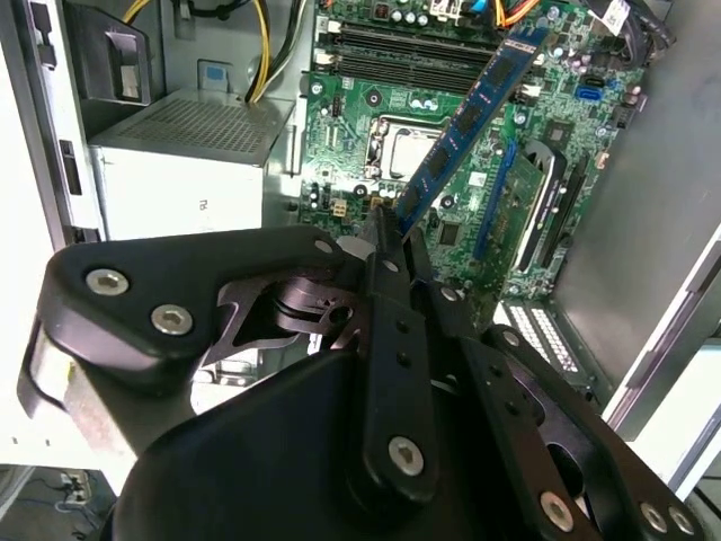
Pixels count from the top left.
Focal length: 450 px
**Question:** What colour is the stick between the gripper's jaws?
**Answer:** Blue

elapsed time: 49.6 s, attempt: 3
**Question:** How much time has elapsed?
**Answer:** 49.6 s

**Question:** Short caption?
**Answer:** Gripper holding a memory stick inside a computer

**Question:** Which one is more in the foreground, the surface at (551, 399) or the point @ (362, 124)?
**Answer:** the surface at (551, 399)

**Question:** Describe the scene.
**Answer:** A black mechanical gripper holds a blue memory module above a green motherboard in an open computer case. A grey metal box with a perforated panel sits on the left, with yellow, black and white cables near it.

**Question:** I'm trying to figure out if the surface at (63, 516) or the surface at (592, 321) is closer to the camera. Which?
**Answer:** the surface at (592, 321)

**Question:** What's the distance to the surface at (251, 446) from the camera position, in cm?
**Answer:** 6.3 centimeters

